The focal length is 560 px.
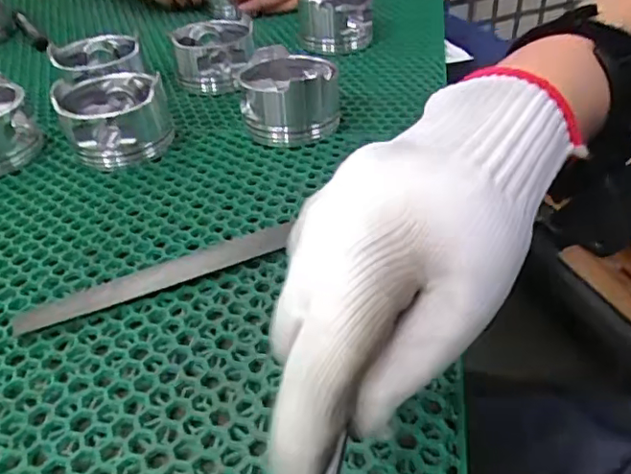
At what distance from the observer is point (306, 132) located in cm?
42.6

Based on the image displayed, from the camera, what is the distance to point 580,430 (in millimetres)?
421

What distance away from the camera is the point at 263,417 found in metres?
0.254

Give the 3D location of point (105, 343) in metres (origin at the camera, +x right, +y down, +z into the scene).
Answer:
(-0.109, 0.055, 0.291)

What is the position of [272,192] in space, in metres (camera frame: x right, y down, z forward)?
(-0.029, -0.031, 0.385)

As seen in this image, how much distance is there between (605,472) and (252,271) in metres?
0.282

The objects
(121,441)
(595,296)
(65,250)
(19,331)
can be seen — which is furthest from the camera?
(595,296)

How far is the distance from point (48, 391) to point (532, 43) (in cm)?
27.4

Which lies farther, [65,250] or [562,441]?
[562,441]

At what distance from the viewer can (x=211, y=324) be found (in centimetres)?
29.8

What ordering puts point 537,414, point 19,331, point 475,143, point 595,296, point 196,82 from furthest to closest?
point 595,296 → point 196,82 → point 537,414 → point 19,331 → point 475,143

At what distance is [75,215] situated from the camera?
0.377 metres

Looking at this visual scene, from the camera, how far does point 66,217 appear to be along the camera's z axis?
37.5cm

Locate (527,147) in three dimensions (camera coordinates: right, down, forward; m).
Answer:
(0.074, -0.031, 0.196)

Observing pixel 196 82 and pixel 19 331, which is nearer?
pixel 19 331

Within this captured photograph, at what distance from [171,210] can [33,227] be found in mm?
91

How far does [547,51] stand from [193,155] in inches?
10.57

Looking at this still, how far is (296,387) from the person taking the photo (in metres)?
0.162

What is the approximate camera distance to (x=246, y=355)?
0.281m

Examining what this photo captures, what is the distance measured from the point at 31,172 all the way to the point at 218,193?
0.506 feet

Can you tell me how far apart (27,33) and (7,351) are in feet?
1.649

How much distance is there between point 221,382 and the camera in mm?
269

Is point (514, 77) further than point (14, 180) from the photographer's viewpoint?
No
